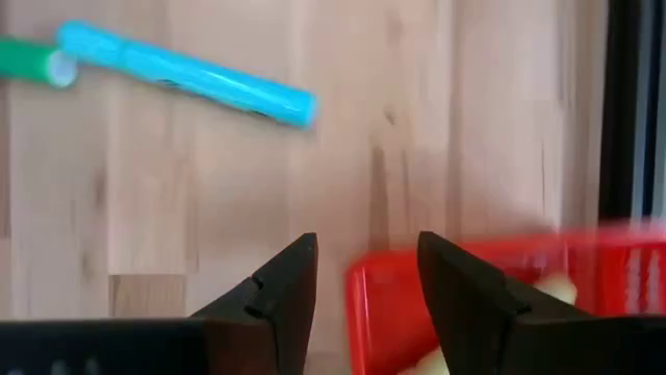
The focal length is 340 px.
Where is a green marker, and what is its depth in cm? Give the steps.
Location: (33, 61)
Edge pixels: (33, 80), (40, 44)
Span in the image = sqrt((40 - 33)^2 + (80 - 44)^2) = 37 px
Real span: about 1.6 cm
Depth = focal length * real span / span in the image = 340 * 1.6 / 37 = 14.7 cm
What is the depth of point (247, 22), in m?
0.171
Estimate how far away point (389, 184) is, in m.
0.183
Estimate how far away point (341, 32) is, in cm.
17.7
